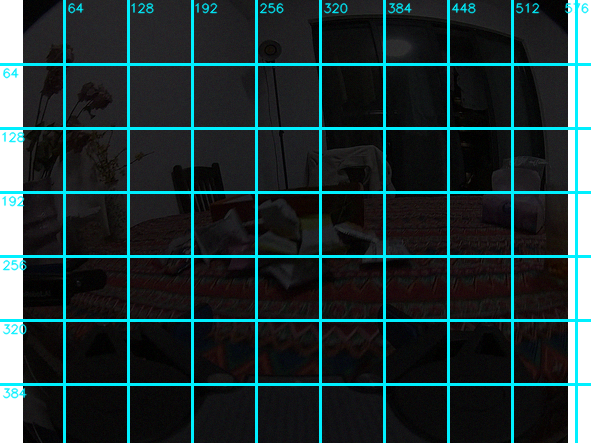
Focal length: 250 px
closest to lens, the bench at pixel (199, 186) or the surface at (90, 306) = surface at (90, 306)
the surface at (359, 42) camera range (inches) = 69.9
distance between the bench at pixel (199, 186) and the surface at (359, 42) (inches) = 80.0
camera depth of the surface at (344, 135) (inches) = 95.0
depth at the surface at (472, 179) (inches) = 121.1
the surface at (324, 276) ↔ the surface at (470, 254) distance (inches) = 7.9
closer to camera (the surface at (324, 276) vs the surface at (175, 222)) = surface at (324, 276)
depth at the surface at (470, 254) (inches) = 11.0
